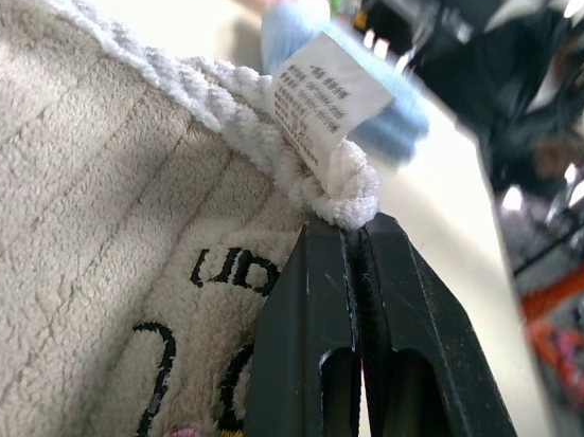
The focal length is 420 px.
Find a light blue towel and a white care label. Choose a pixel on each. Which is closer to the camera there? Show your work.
Light blue towel: at (389, 134), depth ≈ 35.3 cm
White care label: at (325, 93), depth ≈ 9.1 cm
Compare the depths: 9.1 < 35.3
Closer to the camera: white care label
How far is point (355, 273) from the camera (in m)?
0.07
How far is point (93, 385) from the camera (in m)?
0.08
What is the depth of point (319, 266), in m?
0.07
